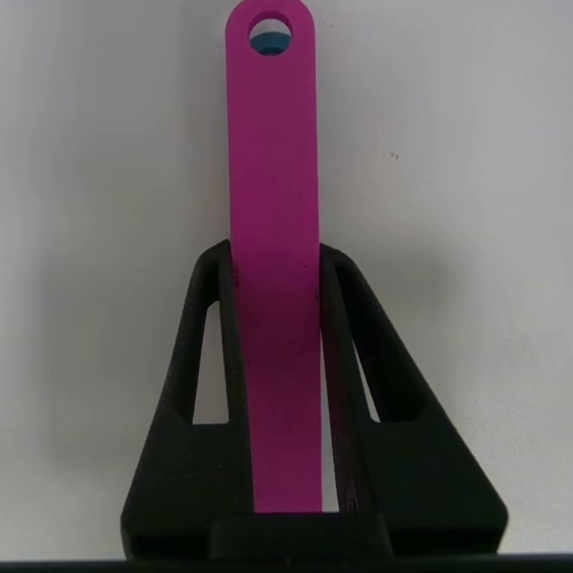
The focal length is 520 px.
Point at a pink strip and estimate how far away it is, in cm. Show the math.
Position in the image: (270, 80)
Edges: (232, 257), (318, 255)
Size in the image = sqrt((318 - 232)^2 + (257 - 255)^2) = 86 px
Real size ≈ 1.8 cm
Depth = focal length * real size / size in the image = 520 * 1.8 / 86 = 10.9 cm
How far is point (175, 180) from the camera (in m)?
0.128
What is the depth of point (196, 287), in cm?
10.7
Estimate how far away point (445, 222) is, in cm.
12.8
